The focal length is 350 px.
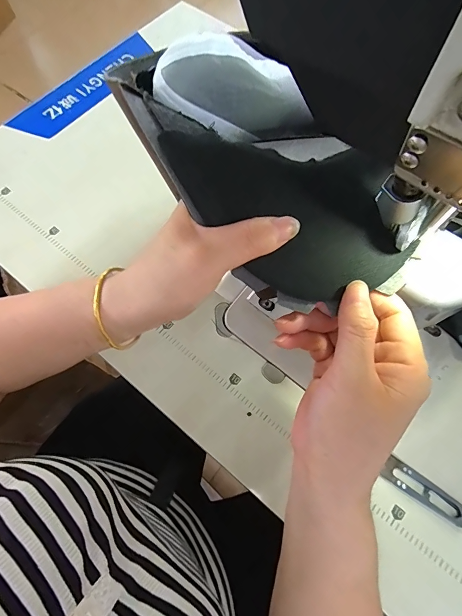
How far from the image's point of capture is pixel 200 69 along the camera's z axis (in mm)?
234

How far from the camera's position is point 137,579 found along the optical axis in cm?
20.8

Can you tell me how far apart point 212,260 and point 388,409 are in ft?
0.41

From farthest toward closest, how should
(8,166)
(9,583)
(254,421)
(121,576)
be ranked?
(8,166) > (254,421) > (121,576) > (9,583)

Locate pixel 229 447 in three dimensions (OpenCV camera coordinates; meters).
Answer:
(-0.002, 0.141, 0.358)

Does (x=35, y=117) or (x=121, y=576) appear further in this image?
(x=35, y=117)

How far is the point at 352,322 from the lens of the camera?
7.88 inches

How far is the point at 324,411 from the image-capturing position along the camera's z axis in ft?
0.65

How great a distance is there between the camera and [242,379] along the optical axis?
38.3cm

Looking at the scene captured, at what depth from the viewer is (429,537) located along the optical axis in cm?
32.8

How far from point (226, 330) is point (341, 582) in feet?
0.81

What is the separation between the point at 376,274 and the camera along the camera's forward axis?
219 millimetres

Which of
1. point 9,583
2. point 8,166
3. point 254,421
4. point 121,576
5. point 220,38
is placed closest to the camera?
point 9,583

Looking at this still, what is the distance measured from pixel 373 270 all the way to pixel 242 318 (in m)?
0.21

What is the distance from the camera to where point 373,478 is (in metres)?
0.20

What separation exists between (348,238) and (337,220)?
0.045 ft

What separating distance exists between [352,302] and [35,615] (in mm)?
223

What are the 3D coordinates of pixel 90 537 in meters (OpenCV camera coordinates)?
(-0.083, 0.135, 0.209)

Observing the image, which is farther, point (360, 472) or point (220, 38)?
point (220, 38)

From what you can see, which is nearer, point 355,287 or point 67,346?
point 355,287

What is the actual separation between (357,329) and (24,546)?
21.1 centimetres

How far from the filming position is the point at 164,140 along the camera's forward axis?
0.20 meters

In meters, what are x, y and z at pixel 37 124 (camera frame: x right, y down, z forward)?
(-0.289, -0.274, 0.529)
